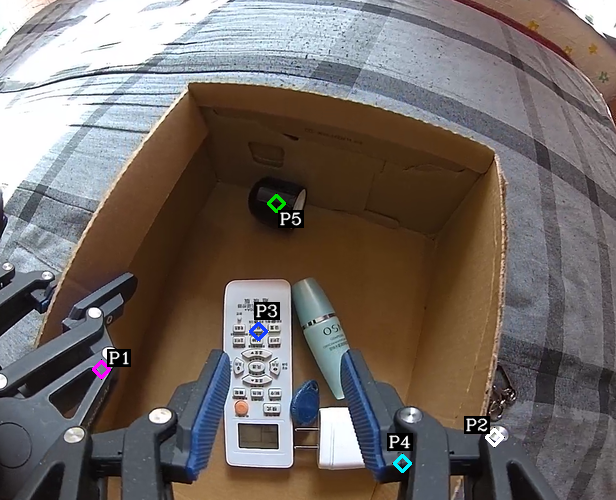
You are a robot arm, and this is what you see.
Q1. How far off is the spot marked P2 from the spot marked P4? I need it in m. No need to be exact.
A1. 0.03 m.

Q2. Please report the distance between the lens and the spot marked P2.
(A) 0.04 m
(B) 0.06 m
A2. (B)

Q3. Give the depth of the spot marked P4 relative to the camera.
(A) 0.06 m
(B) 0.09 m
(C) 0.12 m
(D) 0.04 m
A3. (A)

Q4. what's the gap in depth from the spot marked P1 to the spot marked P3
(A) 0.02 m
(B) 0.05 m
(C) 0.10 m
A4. (C)

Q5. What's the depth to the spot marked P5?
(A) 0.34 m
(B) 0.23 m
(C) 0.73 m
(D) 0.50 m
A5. (B)

